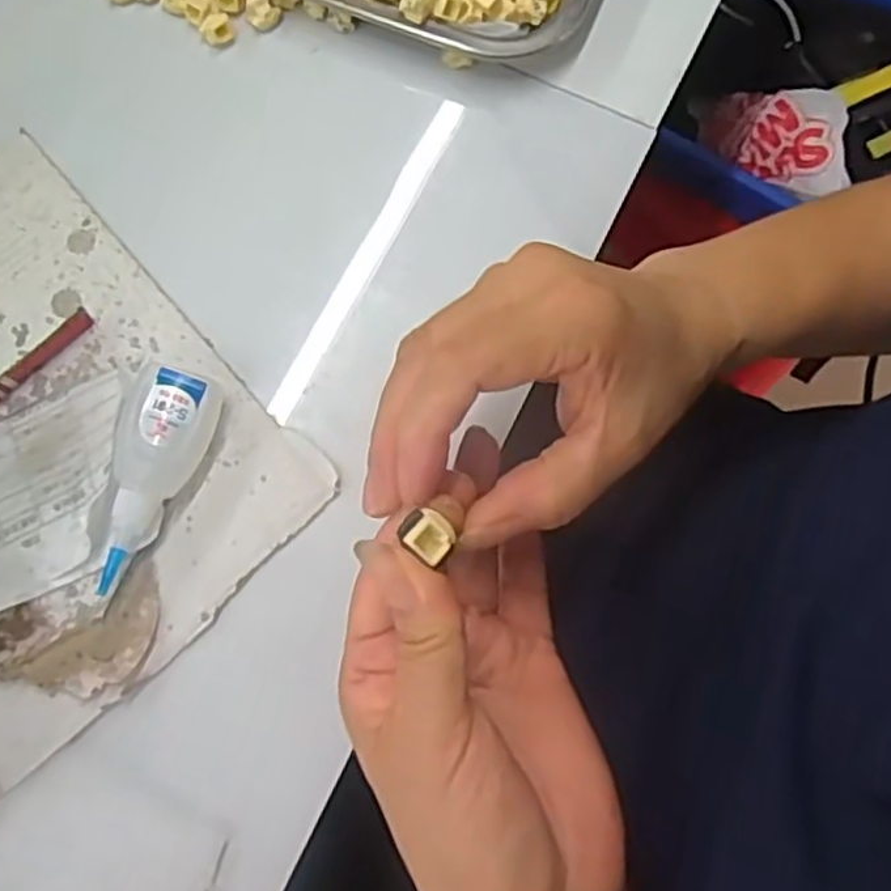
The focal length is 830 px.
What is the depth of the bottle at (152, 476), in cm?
32.7
